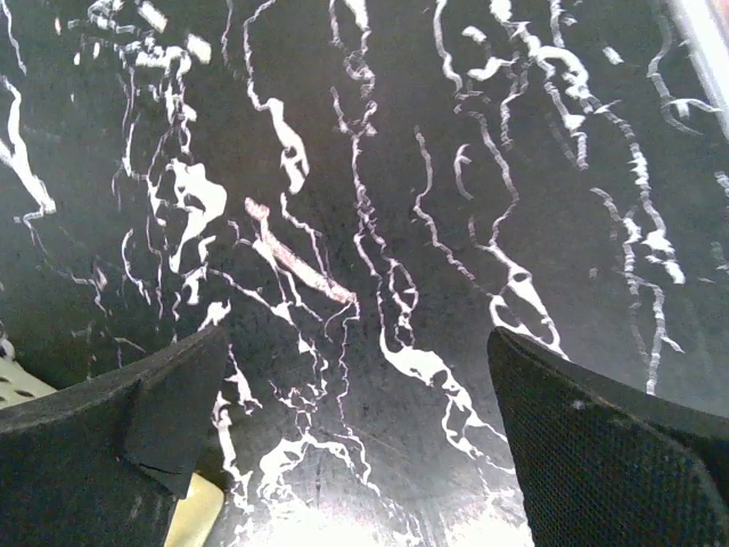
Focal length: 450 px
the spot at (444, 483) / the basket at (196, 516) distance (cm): 11.3
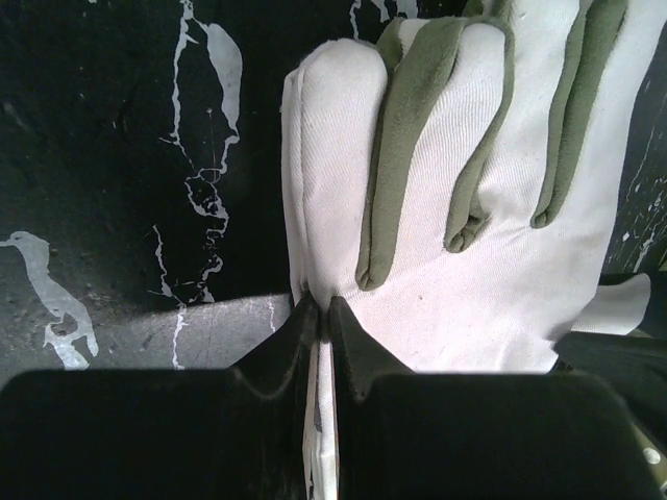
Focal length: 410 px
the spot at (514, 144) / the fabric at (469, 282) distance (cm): 5.9
